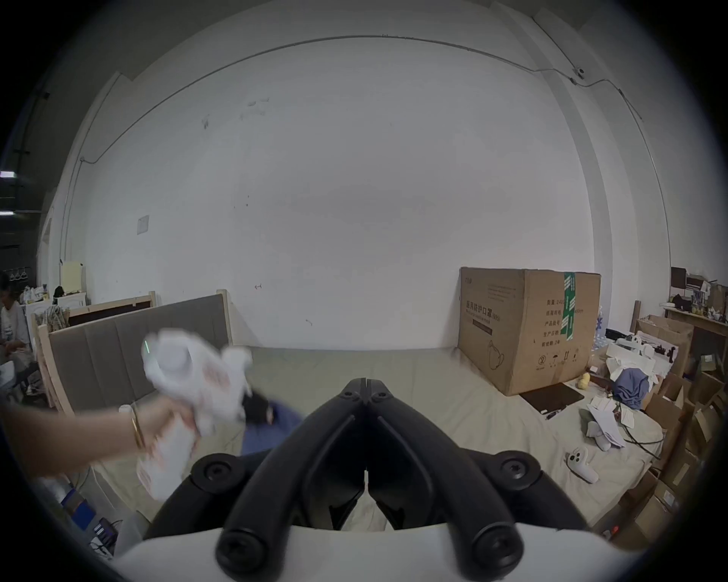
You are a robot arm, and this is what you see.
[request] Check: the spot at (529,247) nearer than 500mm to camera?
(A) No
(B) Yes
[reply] (A)
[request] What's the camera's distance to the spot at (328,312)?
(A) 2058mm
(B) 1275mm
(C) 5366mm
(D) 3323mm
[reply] (B)
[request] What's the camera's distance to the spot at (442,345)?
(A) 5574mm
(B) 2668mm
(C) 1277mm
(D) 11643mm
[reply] (C)
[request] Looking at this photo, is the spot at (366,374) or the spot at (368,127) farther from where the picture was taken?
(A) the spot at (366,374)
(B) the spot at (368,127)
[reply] (B)
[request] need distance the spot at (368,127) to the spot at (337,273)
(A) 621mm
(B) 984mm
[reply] (B)
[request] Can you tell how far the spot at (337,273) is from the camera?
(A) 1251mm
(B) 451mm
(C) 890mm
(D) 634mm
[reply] (A)
